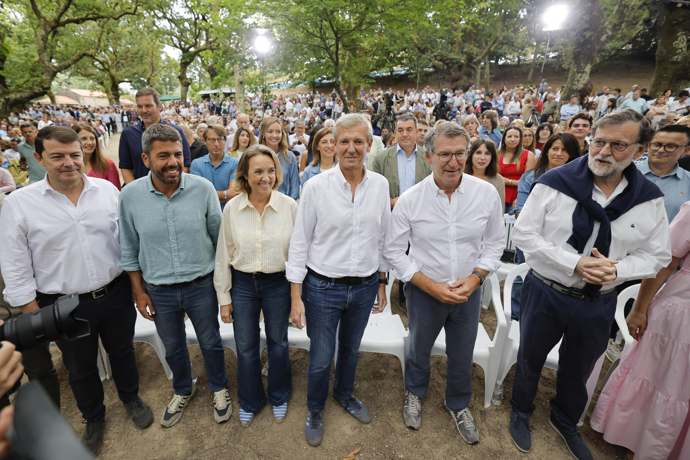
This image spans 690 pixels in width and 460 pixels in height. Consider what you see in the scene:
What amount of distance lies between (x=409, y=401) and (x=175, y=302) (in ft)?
6.40

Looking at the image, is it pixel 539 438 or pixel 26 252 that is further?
pixel 539 438

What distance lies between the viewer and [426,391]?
2838mm

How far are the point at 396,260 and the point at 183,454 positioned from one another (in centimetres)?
206

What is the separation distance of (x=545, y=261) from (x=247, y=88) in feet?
35.2

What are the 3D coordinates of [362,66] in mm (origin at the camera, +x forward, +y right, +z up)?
(9844, 502, 4703)

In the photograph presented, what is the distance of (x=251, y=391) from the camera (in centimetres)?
266

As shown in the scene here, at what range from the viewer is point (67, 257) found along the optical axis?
7.22ft

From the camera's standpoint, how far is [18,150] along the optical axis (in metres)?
6.31

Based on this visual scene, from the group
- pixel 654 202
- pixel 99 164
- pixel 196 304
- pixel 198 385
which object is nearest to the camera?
pixel 654 202

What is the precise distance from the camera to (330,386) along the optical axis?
10.3 ft

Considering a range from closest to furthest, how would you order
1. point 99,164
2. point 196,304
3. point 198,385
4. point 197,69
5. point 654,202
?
point 654,202, point 196,304, point 198,385, point 99,164, point 197,69

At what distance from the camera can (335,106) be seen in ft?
59.4

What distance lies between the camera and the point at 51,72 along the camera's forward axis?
500 inches

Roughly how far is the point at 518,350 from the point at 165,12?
20106 millimetres

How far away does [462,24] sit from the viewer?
11.5 m

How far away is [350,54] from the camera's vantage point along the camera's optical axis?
980 cm

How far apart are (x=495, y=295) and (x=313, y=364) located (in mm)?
1642

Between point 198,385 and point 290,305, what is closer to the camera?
point 290,305

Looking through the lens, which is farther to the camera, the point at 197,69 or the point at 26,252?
the point at 197,69

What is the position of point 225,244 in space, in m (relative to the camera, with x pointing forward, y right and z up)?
(2.37, -0.83, -0.10)

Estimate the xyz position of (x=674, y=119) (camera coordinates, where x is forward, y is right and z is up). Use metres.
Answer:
(8.28, 7.97, 2.67)

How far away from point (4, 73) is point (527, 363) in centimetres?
1722
